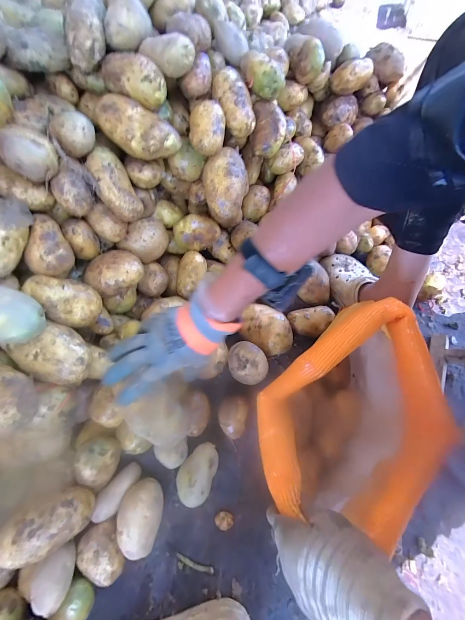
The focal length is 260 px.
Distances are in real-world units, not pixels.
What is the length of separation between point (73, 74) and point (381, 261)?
2.279 feet

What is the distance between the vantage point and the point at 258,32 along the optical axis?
0.747 metres

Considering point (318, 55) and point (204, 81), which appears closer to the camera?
point (204, 81)

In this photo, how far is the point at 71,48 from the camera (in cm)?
37.8

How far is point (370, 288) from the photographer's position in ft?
1.731

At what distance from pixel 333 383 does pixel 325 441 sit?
9.9 cm

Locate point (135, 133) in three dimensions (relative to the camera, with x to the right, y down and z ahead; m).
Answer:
(-0.151, -0.272, 0.402)

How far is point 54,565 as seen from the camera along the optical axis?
0.354 metres

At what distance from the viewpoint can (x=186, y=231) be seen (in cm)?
51.9

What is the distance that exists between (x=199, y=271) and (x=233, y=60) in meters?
0.440

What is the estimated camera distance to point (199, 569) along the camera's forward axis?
40.5 cm

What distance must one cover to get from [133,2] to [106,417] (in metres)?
0.651

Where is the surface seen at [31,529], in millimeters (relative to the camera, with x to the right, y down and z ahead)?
(-263, 287, 340)

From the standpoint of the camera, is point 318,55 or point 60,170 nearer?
point 60,170

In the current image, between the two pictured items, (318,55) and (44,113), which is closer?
(44,113)

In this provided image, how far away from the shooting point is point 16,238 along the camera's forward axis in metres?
0.352

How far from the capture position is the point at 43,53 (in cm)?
39.7

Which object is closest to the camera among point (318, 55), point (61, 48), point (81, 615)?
point (81, 615)

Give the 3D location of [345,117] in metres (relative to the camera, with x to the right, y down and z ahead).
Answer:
(0.281, -0.477, 0.645)

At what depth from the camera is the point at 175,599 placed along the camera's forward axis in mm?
393

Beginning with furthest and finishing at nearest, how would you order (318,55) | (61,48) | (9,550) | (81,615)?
(318,55) → (61,48) → (81,615) → (9,550)

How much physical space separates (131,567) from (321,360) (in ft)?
1.444

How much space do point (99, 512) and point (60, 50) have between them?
28.45 inches
